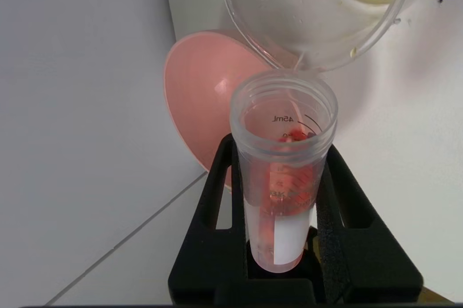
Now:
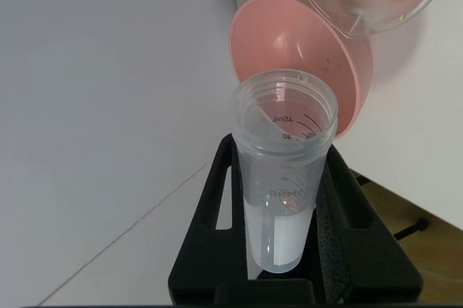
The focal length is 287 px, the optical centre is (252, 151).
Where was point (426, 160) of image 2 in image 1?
[386, 213]
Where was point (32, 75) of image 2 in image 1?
out of view
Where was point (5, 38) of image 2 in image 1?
out of view
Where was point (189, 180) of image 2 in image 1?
[123, 245]
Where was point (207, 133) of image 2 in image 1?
[145, 188]
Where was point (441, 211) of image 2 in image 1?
hidden
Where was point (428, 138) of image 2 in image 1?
[386, 189]
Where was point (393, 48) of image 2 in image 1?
[342, 94]
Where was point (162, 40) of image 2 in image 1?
[86, 82]
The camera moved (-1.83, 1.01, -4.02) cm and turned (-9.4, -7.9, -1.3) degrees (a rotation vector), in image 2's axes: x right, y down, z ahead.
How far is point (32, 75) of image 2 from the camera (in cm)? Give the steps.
Same point in image 1: out of view, so can't triangulate
Depth ≈ 23.8 cm
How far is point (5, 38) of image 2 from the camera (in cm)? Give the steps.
Same point in image 1: out of view, so can't triangulate
Depth ≈ 21.5 cm
